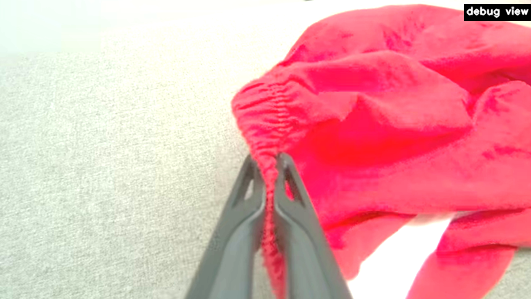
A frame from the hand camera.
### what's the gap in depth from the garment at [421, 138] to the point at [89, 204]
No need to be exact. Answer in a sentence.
It's 27 mm farther away.

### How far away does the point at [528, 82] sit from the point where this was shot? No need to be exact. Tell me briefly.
Depth: 236 mm.

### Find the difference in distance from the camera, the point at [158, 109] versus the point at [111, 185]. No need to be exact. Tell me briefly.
46 mm behind.

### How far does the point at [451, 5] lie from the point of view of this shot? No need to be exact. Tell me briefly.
Maybe 387 mm.

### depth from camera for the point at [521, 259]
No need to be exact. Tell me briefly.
Looks like 183 mm.

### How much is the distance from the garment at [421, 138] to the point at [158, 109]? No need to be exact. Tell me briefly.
Roughly 198 mm.

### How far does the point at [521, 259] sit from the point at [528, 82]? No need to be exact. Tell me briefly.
Around 141 mm.

